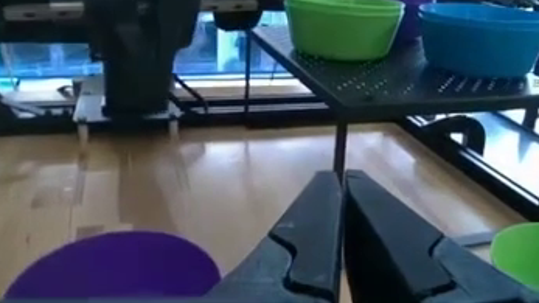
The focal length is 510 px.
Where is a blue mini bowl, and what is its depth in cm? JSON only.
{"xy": [479, 50], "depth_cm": 44.0}
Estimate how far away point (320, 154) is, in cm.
61.4
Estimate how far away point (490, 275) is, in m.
0.062
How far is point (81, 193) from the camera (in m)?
0.485
